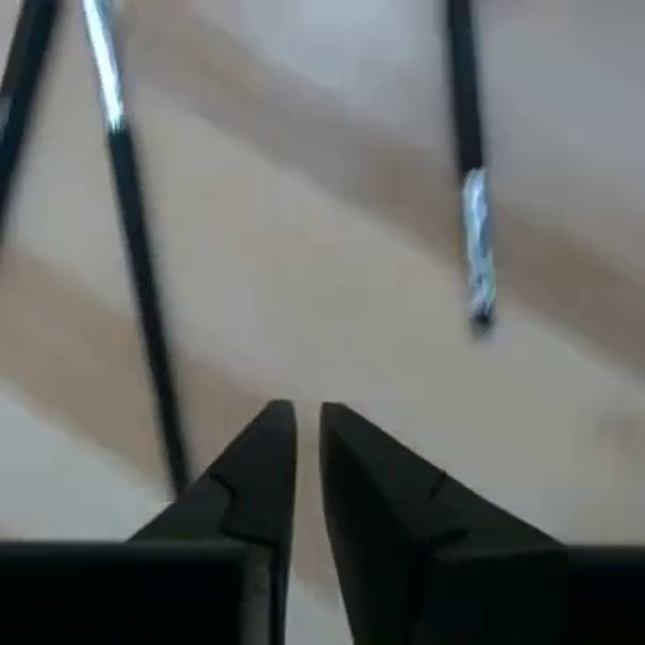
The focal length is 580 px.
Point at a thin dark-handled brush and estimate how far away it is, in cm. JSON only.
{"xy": [464, 104], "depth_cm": 13.9}
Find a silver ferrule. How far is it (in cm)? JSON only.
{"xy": [477, 223], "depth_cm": 14.2}
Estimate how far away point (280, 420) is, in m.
0.096
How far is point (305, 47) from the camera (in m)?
0.143
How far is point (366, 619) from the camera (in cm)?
7.7
